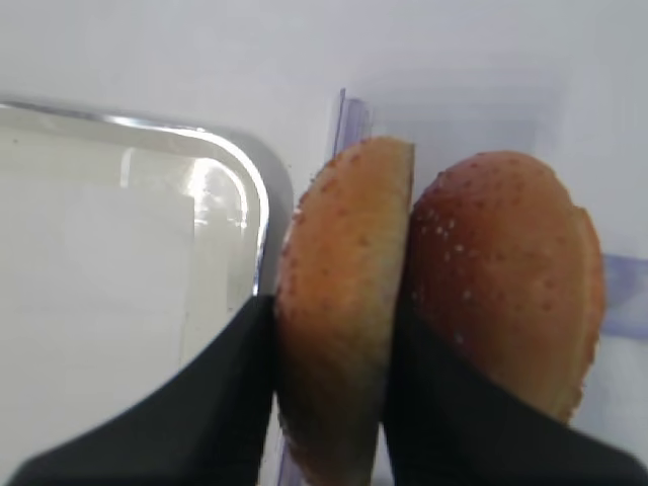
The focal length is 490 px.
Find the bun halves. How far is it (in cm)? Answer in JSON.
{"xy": [436, 294], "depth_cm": 12.8}
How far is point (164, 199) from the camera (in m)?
0.203
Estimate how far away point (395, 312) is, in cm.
10.3
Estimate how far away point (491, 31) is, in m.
0.195
